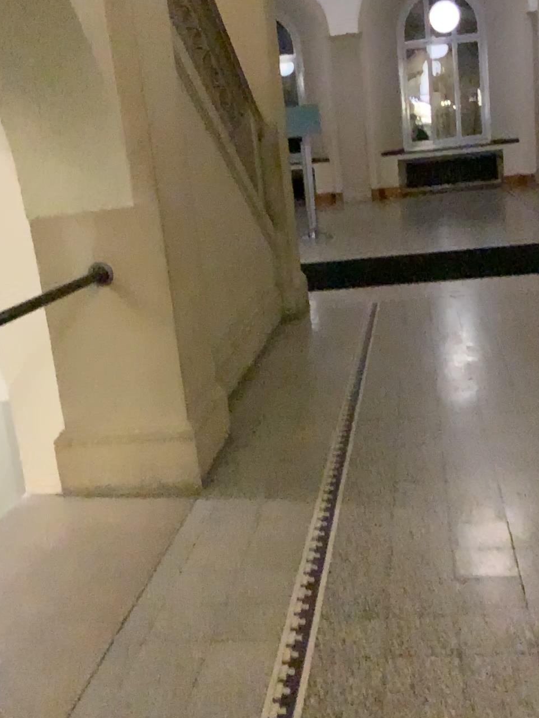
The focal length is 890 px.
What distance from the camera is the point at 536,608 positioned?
2.52 meters

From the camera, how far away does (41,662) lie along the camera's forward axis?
2.54m

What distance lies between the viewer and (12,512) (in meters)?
3.72

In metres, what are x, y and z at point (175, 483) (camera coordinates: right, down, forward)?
(-0.39, 0.51, 3.73)

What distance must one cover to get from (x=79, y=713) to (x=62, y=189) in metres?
2.03

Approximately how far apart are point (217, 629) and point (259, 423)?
1.84 meters

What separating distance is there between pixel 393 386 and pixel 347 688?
2.57 m

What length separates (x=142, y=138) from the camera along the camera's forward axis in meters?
3.45

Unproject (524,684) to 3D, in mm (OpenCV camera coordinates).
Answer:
(628, 803, 2198)

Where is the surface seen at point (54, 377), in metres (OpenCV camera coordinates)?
(-0.90, 0.08, 3.80)

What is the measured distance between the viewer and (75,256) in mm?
3620

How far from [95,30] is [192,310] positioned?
4.14 ft

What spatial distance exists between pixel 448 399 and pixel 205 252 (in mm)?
1454

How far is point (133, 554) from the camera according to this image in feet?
10.3

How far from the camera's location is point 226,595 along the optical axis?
2.80 m

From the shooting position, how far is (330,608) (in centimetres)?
267

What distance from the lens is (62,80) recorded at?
330 cm
